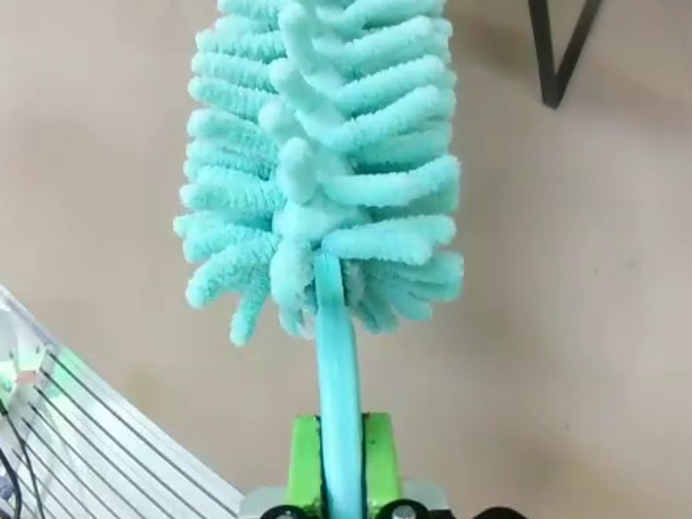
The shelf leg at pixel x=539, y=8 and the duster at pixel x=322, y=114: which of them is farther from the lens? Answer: the shelf leg
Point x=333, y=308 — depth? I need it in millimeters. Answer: approx. 127mm
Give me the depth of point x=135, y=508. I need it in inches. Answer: approx. 24.4in
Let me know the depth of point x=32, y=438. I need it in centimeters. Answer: approx. 69.7cm
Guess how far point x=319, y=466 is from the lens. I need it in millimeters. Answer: approx. 120mm
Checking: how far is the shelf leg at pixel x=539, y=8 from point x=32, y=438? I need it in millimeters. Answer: approx. 803mm
